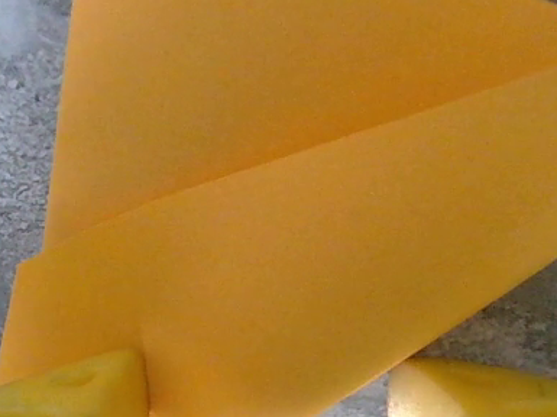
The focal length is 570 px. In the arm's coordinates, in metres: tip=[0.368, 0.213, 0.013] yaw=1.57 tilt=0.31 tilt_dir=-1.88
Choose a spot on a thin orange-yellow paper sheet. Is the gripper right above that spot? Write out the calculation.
Thin orange-yellow paper sheet: at (329, 136)
Where the gripper would land: (284, 374)
Error right in the picture: about 0.008 m
Error up in the picture: about 0.042 m
Picture right, in the arm's axes = (cos(yaw), sin(yaw)) = (cos(1.57), sin(1.57)) = (0.001, 1.000)
Picture up, in the arm's axes = (-sin(yaw), cos(yaw)) = (-1.000, 0.001)
Move = error right * picture right + error up * picture up = 0.008 * (0.001, 1.000) + 0.042 * (-1.000, 0.001) = (-0.042, 0.008) m
New position = tip + move = (0.368, 0.213) + (-0.042, 0.008) = (0.326, 0.221) m
Length of the move = sqrt((-0.042)^2 + 0.008^2) = 0.043 m
Lined up (within 0.02 m)? 0.043 >= 0.02, so no
